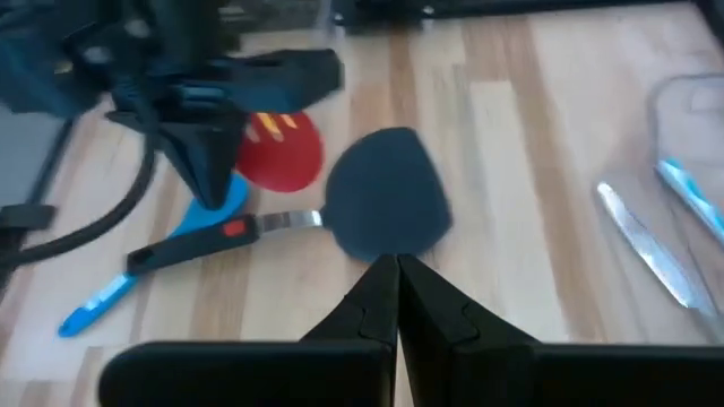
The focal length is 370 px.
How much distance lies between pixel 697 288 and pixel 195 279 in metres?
0.419

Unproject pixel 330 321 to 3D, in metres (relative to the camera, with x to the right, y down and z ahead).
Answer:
(-0.005, 0.020, 0.063)

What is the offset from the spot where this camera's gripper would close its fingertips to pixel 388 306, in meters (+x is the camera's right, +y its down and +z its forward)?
(-0.006, 0.001, -0.040)

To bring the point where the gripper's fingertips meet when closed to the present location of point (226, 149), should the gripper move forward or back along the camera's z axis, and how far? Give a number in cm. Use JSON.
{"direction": "forward", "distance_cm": 11.5}

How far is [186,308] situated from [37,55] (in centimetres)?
23.8

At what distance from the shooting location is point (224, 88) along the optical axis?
0.173 metres

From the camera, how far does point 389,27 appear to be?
1.477 feet

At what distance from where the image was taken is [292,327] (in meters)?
0.306

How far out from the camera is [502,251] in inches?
12.54

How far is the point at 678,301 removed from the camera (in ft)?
0.941

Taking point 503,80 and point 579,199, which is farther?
point 503,80

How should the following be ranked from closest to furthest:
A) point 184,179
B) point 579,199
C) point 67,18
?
point 67,18, point 184,179, point 579,199

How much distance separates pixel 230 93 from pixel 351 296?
0.132 m

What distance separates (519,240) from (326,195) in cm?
17.9

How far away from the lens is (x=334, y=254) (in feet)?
1.084

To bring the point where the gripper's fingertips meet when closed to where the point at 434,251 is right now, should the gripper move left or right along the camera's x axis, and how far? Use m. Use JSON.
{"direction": "right", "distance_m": 0.053}

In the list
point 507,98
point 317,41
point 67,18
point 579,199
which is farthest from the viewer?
point 317,41

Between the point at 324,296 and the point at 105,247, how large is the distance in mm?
221

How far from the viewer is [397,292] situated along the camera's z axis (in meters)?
0.078

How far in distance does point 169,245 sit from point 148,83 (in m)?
0.170

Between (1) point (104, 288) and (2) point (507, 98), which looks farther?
(2) point (507, 98)

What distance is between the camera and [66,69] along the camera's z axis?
13.9 cm

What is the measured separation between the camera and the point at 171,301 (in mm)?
324

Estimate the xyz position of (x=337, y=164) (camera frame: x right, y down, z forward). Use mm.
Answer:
(-24, -38, 355)

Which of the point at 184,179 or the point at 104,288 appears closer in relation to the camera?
the point at 184,179

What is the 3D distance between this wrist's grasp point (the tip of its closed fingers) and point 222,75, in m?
0.127

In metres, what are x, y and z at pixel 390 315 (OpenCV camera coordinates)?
(0.005, 0.020, 0.066)
